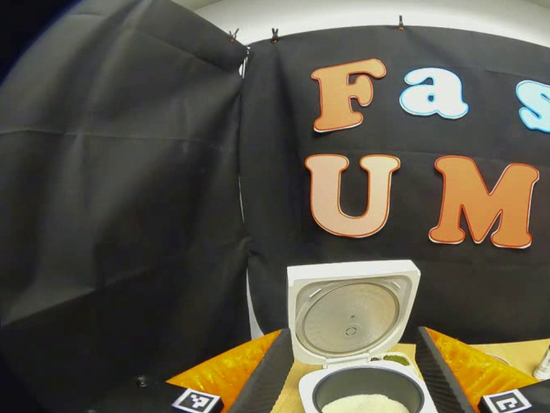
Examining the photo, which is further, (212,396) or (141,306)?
(141,306)

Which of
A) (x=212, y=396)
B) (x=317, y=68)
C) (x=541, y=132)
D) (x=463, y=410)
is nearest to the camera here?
(x=463, y=410)

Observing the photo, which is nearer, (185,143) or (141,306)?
(141,306)

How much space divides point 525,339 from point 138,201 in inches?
52.87

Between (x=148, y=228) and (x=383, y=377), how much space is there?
685 millimetres

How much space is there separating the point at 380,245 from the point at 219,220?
0.559 metres

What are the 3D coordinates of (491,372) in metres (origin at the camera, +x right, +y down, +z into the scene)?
(0.082, 0.080, 0.060)

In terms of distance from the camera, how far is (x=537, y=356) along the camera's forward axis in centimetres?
36.7

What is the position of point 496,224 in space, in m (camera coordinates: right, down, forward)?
(0.661, 0.051, 0.588)

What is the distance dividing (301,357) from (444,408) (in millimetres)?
381

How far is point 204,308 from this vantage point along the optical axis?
80.6 cm

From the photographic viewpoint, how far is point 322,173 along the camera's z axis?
881 millimetres

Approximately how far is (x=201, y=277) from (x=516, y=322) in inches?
42.96

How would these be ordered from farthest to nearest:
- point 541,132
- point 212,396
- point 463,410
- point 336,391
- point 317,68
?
point 317,68 → point 541,132 → point 336,391 → point 212,396 → point 463,410

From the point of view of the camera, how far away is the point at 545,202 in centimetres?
49.2

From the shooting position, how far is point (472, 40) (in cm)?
59.5

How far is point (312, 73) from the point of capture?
35.73 inches

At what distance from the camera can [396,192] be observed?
2.468ft

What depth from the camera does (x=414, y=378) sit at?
0.308 m

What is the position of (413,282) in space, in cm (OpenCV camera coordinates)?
(21.7, 14.1, 36.4)

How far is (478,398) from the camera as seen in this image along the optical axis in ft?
0.157

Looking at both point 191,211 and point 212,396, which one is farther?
point 191,211

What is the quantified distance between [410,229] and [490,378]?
0.752 m
